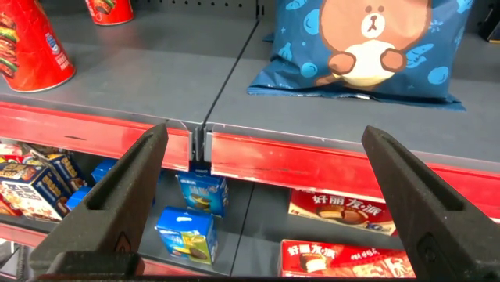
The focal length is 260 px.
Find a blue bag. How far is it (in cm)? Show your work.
Position in the image: (369, 49)
Edges: (274, 40), (455, 54)
Apparent span = √((455 − 274)² + (54 − 40)²) = 182 px
Actual span ≈ 17.2 cm
Distance = focal length × actual span ÷ apparent span = 260 × 17.2 ÷ 182 = 24.6 cm
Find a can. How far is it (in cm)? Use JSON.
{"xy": [112, 12], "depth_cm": 41.3}
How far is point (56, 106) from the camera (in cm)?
27.1
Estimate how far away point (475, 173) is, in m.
0.209
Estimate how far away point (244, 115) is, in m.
0.251
